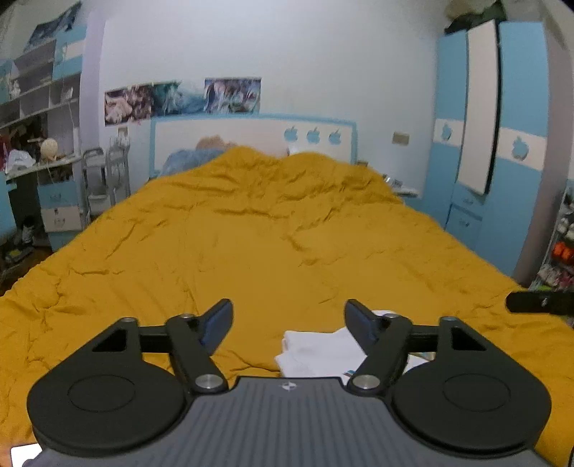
Prompt: Need depth of the mustard-yellow bedspread near (250, 234) from the camera. I need it in metres. A rough figure will do. Digits only.
Response: 0.9

Prompt: Check whether the distance from the camera to the spot at (210, 245) exceeds 1.8 m. Yes or no?
Response: No.

Prompt: How far does the camera sit from the spot at (451, 211)? I need it in metres. A rough figure will do. Digits only.
Response: 1.9

Prompt: For this image, is the camera closer to the spot at (219, 61) or not, when compared with the spot at (397, 164)? Yes or no?
Response: Yes.

Prompt: Which is farther from the spot the photo was taken from, the spot at (496, 176) or the spot at (159, 96)?
Response: spot at (159, 96)

